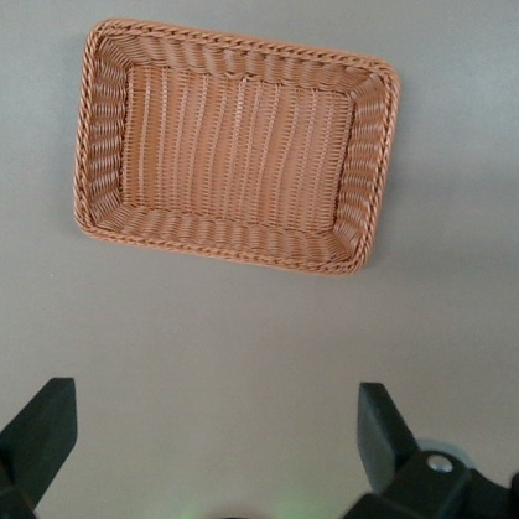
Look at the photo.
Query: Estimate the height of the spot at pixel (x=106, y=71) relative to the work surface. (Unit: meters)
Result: 0.037 m
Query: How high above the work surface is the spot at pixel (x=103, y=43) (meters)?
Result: 0.054 m
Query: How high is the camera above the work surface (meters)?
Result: 0.598 m
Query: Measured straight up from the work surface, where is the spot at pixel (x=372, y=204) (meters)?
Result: 0.063 m
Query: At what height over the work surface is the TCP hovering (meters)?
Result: 0.450 m
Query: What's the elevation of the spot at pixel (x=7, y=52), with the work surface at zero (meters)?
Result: 0.000 m
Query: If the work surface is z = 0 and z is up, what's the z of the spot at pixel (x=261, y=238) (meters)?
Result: 0.027 m
